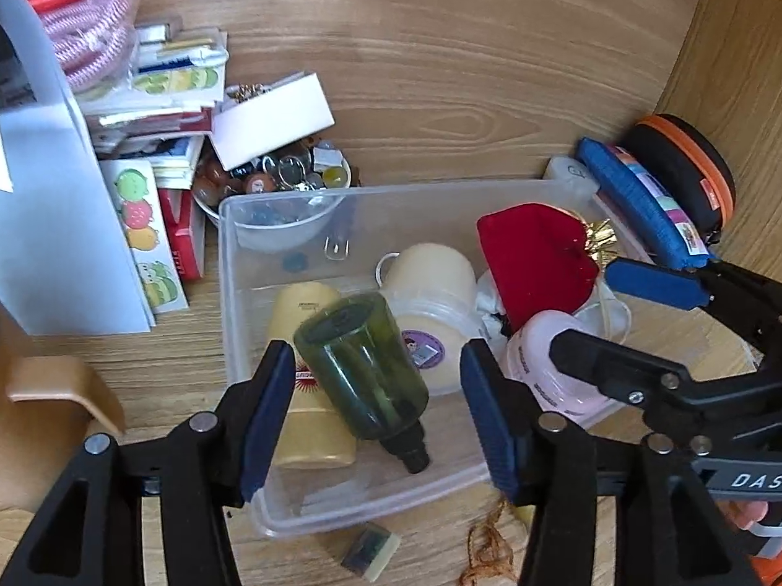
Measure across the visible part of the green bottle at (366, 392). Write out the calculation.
Real span ≈ 3.7 cm
Edge pixels: (335, 408), (416, 367)
Apparent span = sqrt((416 - 335)^2 + (408 - 367)^2) = 91 px
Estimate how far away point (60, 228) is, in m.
0.142
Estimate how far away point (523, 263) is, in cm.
21.0
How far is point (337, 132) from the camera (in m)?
0.301
